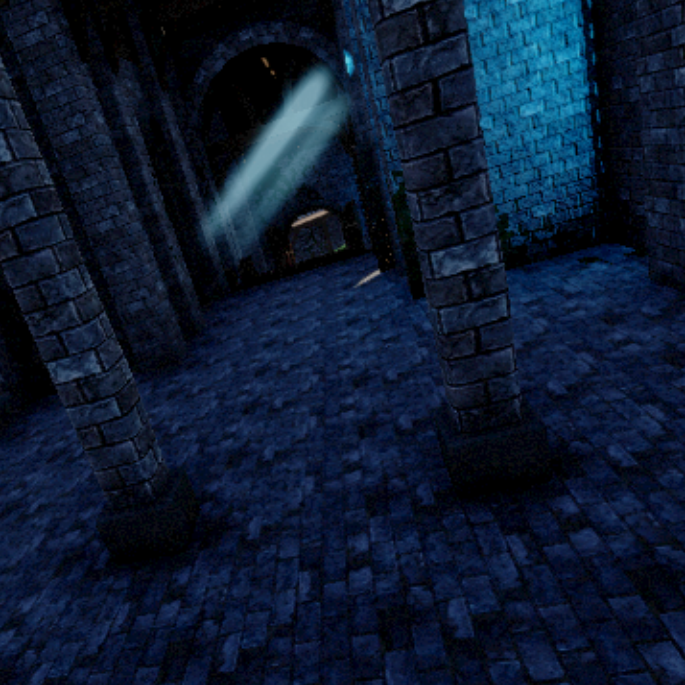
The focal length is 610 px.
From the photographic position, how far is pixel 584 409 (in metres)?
5.98

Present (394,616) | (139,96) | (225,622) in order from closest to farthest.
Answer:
(394,616) → (225,622) → (139,96)

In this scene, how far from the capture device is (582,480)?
4.89 m

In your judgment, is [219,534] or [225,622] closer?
[225,622]

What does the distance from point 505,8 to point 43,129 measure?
7.56 metres

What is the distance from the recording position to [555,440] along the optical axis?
18.2 feet

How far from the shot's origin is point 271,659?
12.0 feet

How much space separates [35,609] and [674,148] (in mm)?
8207

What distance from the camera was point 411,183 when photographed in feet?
14.6

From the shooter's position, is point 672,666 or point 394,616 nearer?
point 672,666

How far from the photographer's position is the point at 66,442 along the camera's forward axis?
877cm

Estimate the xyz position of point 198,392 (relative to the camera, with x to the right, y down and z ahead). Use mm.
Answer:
(-2291, 805, 9444)

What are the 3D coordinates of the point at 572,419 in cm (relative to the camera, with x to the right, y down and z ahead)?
(201, 73, 585)

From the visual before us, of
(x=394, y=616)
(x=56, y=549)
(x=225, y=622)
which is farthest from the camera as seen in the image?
(x=56, y=549)

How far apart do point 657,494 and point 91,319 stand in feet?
14.2

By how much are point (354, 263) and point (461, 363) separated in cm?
1173

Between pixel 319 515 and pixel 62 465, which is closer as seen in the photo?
pixel 319 515

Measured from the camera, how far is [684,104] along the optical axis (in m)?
7.57

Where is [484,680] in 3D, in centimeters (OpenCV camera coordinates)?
(76, 184, 326)

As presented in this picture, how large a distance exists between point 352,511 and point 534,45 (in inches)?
330

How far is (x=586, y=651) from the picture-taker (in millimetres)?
3335

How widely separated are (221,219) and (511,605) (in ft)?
56.5

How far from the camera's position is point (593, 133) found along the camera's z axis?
36.0 feet
